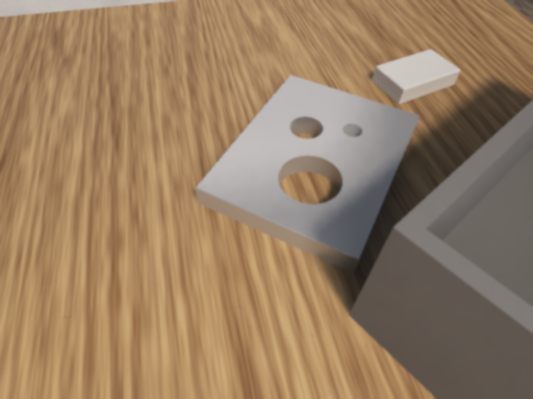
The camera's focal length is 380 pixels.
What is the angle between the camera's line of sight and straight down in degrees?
38 deg
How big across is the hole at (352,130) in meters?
0.013 metres
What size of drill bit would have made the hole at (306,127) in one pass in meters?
0.023 metres
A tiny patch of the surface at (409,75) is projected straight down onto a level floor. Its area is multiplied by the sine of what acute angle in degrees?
90 deg
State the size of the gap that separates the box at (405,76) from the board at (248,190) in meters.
0.025 metres
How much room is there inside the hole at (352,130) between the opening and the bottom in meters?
0.007 metres
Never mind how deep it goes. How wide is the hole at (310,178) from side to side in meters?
0.039 metres
